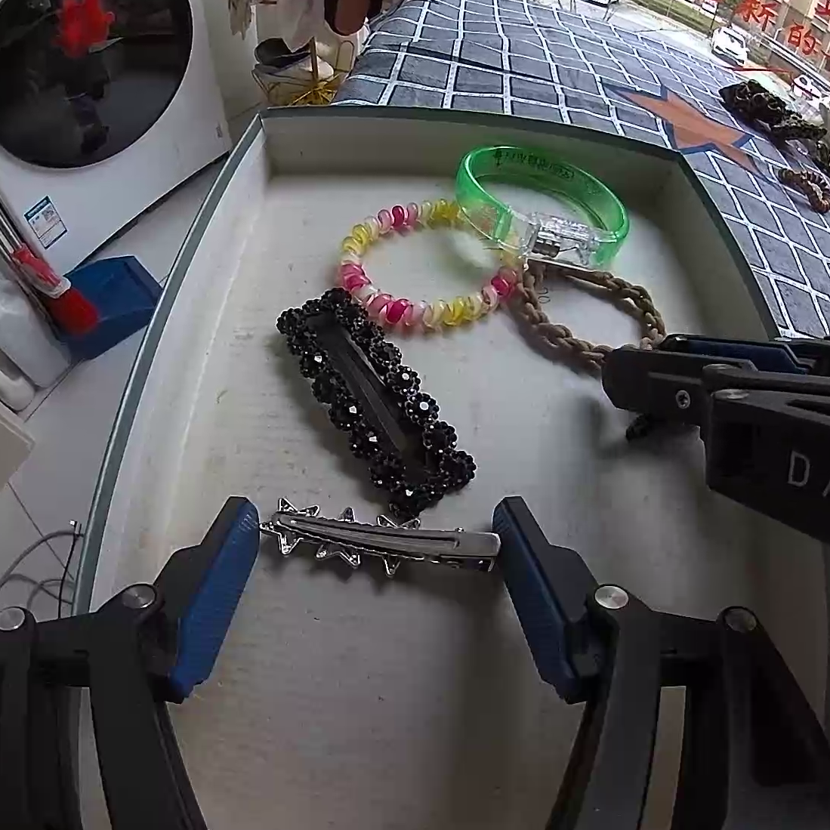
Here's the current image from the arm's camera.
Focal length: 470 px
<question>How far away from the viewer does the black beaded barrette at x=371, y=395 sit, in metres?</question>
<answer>About 0.14 metres</answer>
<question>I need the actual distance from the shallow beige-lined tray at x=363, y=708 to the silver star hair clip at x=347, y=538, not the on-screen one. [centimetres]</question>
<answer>About 5 centimetres</answer>
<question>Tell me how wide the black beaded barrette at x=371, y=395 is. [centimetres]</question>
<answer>About 3 centimetres</answer>
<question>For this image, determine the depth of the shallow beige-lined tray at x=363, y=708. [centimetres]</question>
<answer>About 10 centimetres</answer>
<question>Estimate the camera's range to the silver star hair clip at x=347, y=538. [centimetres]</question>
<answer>About 12 centimetres</answer>
